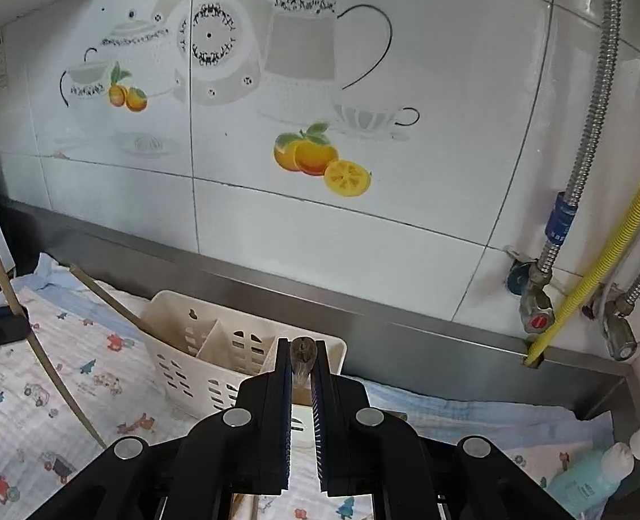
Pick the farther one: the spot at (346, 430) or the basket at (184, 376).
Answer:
The basket at (184, 376)
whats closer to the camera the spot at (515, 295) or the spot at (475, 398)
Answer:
The spot at (515, 295)
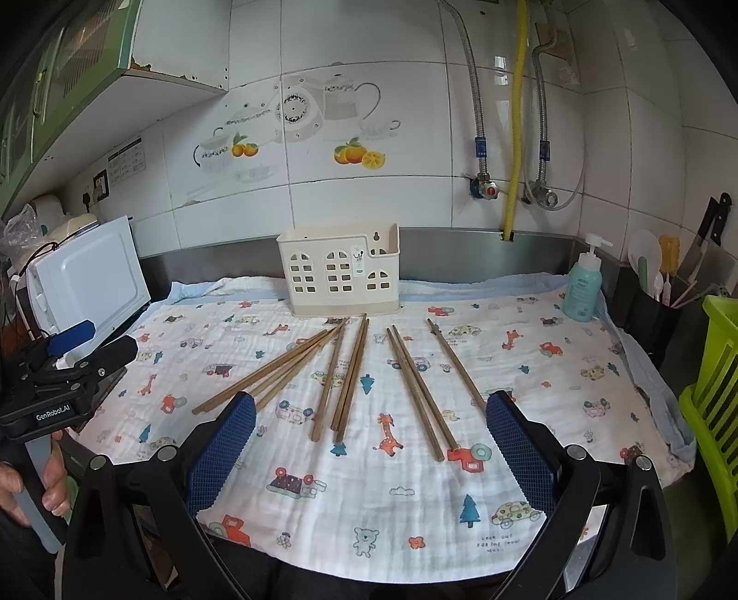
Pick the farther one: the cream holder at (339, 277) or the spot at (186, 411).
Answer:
The cream holder at (339, 277)
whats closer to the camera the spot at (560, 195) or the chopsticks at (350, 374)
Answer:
The chopsticks at (350, 374)
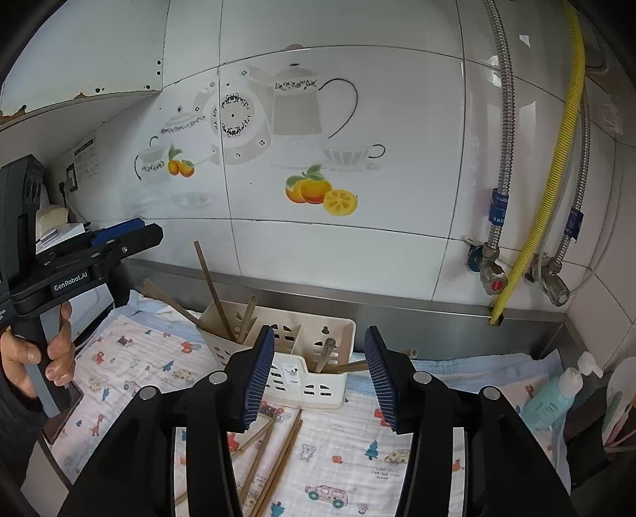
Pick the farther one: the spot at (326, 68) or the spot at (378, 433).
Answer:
The spot at (378, 433)
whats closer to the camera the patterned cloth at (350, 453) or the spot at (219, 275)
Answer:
The patterned cloth at (350, 453)
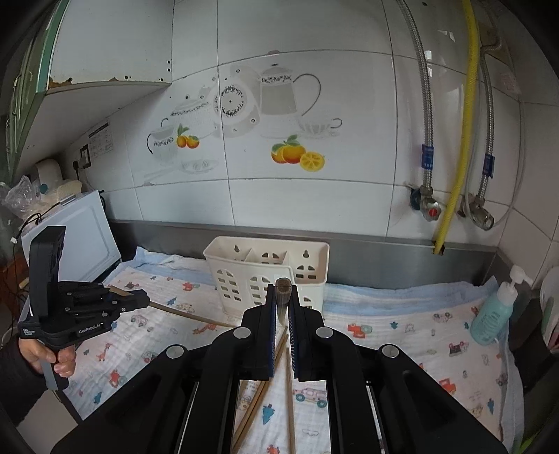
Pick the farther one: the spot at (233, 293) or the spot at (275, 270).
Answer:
The spot at (233, 293)
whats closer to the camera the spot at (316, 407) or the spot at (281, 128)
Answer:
The spot at (316, 407)
